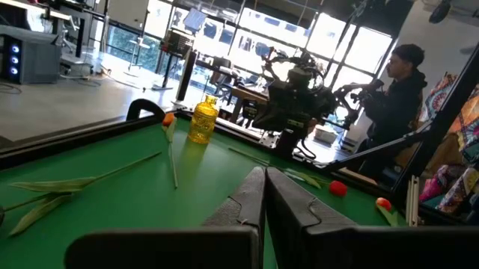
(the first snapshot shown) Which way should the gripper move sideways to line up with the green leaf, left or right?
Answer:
left
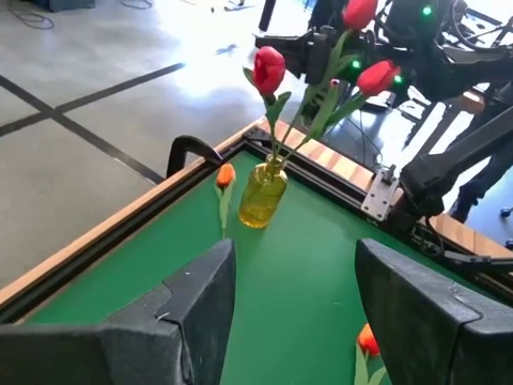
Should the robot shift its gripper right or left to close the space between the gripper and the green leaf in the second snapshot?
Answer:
right
